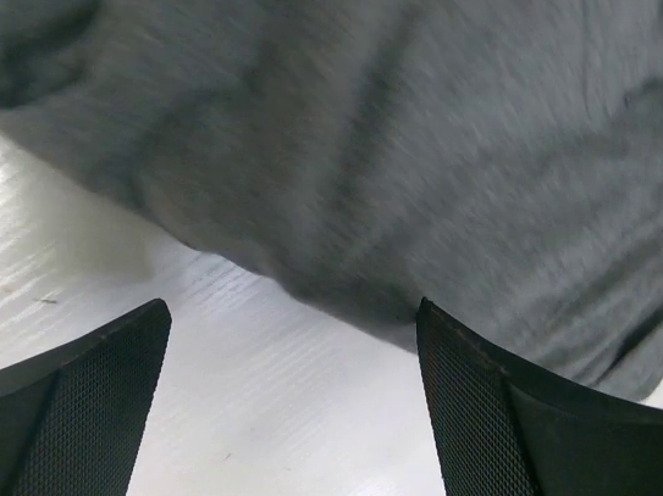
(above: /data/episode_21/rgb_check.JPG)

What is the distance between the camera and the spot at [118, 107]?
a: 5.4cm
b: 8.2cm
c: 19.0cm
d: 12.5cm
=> d
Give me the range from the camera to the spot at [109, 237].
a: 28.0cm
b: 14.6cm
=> b
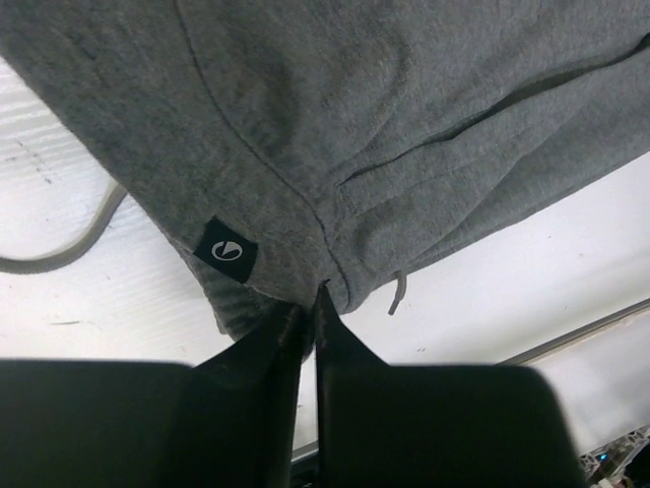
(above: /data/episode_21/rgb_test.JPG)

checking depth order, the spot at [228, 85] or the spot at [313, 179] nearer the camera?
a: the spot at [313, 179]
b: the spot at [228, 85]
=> b
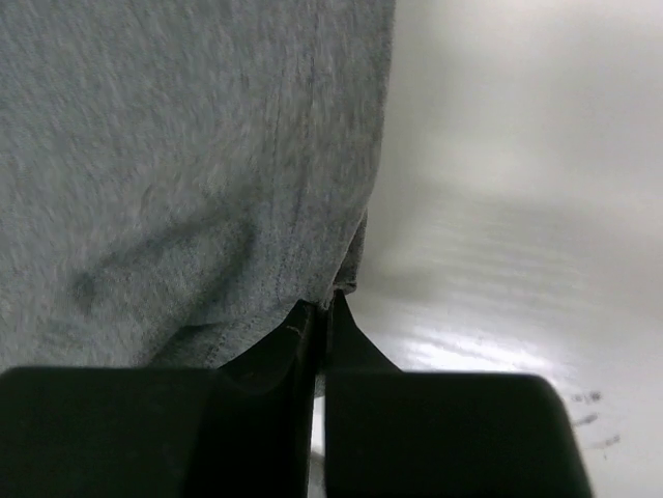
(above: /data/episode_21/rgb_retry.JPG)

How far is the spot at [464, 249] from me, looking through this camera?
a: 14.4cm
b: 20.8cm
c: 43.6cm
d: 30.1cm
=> a
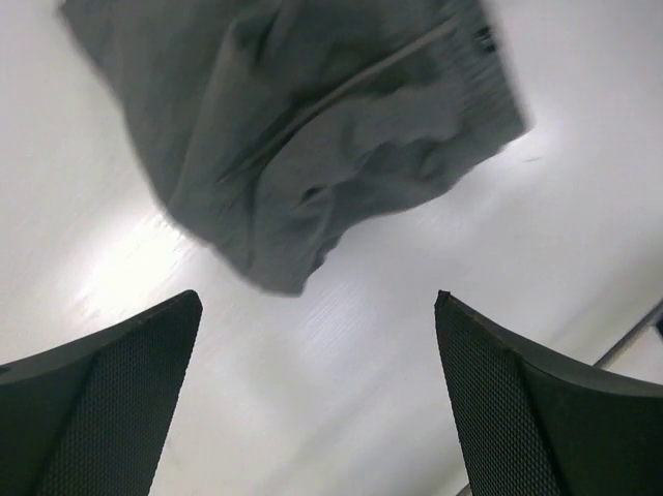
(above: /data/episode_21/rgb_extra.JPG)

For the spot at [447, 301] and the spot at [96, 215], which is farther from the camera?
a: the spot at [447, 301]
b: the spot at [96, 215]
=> b
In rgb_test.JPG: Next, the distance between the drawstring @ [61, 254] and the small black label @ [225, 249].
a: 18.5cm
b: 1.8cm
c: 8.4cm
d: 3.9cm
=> c
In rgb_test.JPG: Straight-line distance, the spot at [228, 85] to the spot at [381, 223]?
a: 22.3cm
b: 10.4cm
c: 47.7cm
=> b
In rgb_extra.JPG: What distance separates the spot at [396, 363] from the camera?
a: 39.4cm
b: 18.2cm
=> a
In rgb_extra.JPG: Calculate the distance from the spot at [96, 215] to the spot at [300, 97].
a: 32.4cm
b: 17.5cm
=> b
